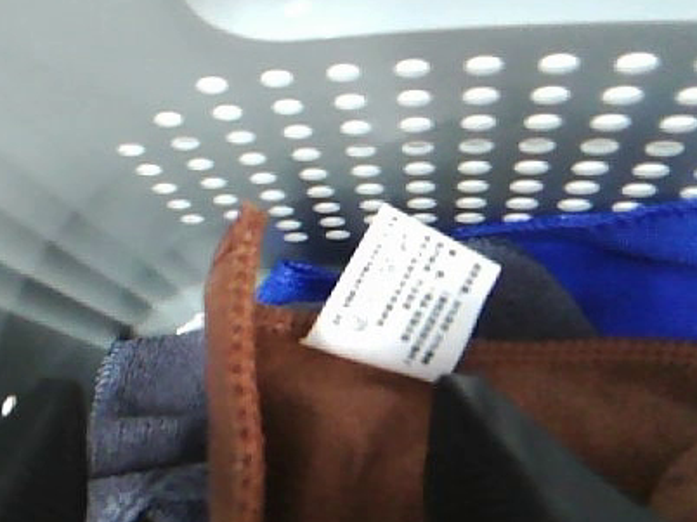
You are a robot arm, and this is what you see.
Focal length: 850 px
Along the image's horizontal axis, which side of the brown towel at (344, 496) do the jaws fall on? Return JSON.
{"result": "left"}
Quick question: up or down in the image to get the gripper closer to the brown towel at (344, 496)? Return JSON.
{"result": "down"}
